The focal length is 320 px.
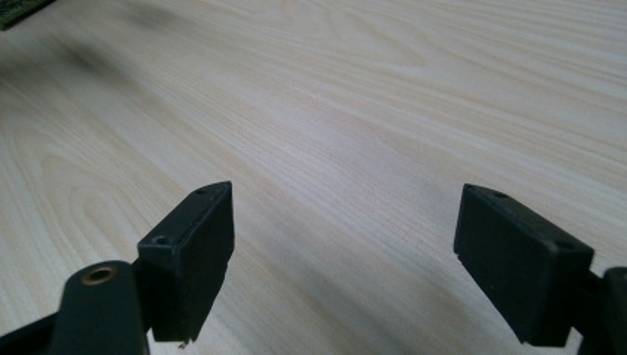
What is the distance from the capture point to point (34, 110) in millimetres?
214

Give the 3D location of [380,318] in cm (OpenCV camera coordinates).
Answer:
(2.4, 5.0, 11.4)

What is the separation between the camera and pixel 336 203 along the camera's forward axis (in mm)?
140

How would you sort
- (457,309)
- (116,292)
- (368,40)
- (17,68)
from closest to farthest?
(116,292)
(457,309)
(368,40)
(17,68)

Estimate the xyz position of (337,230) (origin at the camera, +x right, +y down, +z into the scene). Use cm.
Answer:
(1.0, 2.2, 13.4)

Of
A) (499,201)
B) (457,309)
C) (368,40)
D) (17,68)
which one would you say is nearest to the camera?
(499,201)

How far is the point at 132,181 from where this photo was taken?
0.17 meters

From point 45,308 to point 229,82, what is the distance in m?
0.14

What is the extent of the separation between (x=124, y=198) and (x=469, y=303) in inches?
6.33

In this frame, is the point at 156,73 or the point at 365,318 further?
the point at 156,73

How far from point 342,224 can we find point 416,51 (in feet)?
0.37

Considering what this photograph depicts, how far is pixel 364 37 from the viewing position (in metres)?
0.20

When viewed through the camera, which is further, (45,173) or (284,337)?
(45,173)

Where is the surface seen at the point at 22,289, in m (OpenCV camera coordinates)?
(-0.130, 0.050, 0.143)

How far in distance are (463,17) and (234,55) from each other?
0.468ft

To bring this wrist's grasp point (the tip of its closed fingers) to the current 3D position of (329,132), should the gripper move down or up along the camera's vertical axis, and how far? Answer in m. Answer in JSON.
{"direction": "up", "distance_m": 0.029}

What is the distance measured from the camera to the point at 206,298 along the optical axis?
0.251 ft

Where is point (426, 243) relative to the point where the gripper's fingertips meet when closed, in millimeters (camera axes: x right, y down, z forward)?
(35, 19, 12)

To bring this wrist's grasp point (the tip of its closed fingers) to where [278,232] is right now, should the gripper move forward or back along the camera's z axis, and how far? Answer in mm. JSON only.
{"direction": "forward", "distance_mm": 25}

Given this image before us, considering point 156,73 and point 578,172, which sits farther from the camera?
point 156,73

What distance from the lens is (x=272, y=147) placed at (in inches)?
6.40

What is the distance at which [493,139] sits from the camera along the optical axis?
0.14 meters

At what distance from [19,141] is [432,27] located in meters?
0.26

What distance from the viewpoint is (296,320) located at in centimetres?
11.8

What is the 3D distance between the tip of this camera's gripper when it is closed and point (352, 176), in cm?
3.5

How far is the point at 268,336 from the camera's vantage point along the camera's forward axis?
4.60 inches

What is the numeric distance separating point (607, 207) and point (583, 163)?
2.0cm
